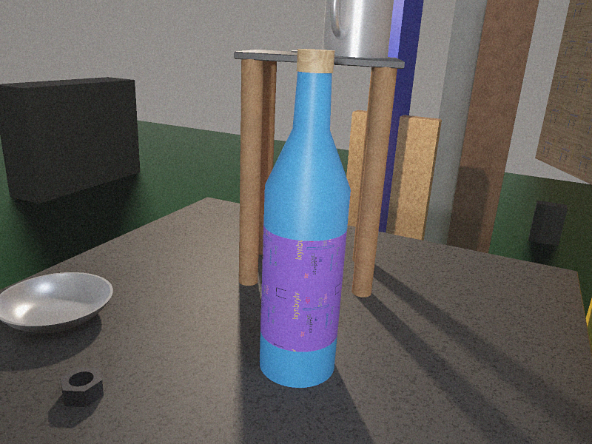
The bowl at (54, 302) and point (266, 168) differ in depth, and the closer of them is the bowl at (54, 302).
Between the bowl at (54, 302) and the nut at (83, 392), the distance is 0.196 meters.
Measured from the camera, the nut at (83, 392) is 0.428 meters away.
